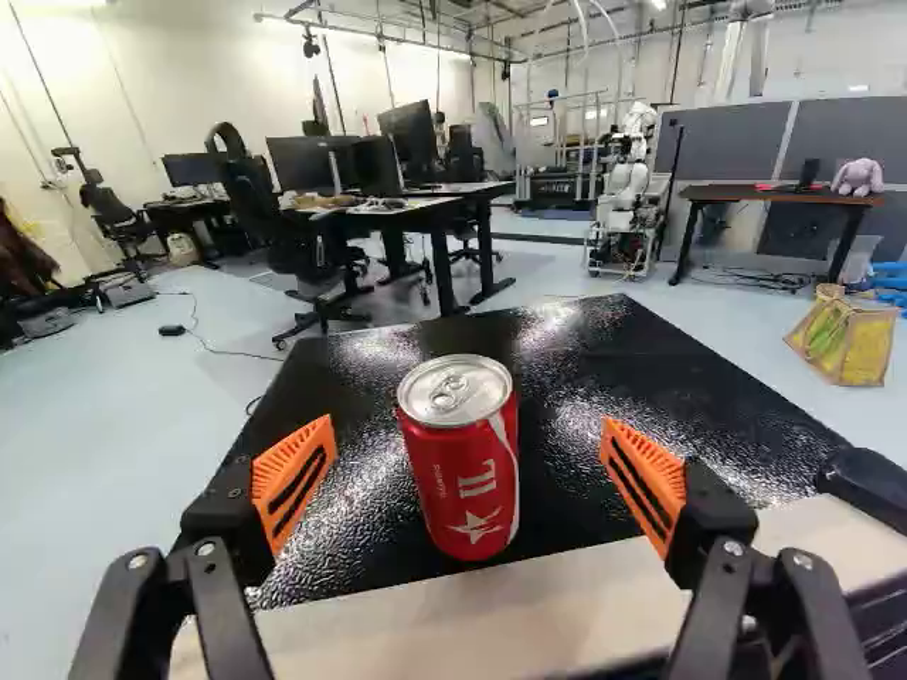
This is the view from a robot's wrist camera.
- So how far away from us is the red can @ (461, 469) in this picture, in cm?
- Roughly 15.3cm from the viewpoint.
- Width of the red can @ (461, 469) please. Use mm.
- About 52mm across.
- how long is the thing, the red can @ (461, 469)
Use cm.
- I'd guess 11.5cm.
